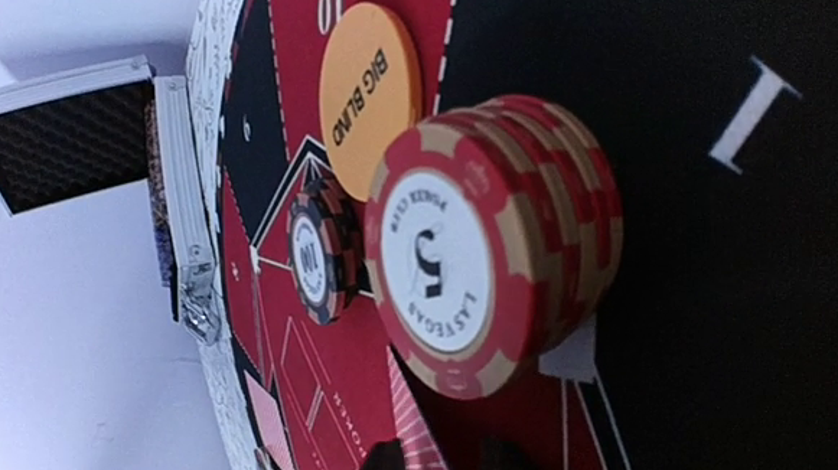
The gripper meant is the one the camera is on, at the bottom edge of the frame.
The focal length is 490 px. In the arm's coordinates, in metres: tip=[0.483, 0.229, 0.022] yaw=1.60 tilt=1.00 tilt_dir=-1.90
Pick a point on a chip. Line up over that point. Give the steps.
Chip: pixel (453, 228)
Spot straight below the gripper: (477, 444)
Error right in the picture ≈ 0.021 m (as if seen from straight overhead; perspective puts the point's pixel left of the landing spot)
Error up in the picture ≈ 0.053 m
Picture right, in the arm's axes = (cos(yaw), sin(yaw)) = (cos(1.60), sin(1.60)) = (-0.029, 1.000)
Picture up, in the arm's axes = (-sin(yaw), cos(yaw)) = (-1.000, -0.029)
Move = error right × picture right + error up × picture up = 0.021 × (-0.029, 1.000) + 0.053 × (-1.000, -0.029) = (-0.054, 0.019) m
Target = tip + move = (0.483, 0.229) + (-0.054, 0.019) = (0.429, 0.248) m
Length of the move = √((-0.054)² + 0.019²) = 0.057 m
Lined up before the move (within 0.02 m)? 0.057 ≥ 0.02, so no
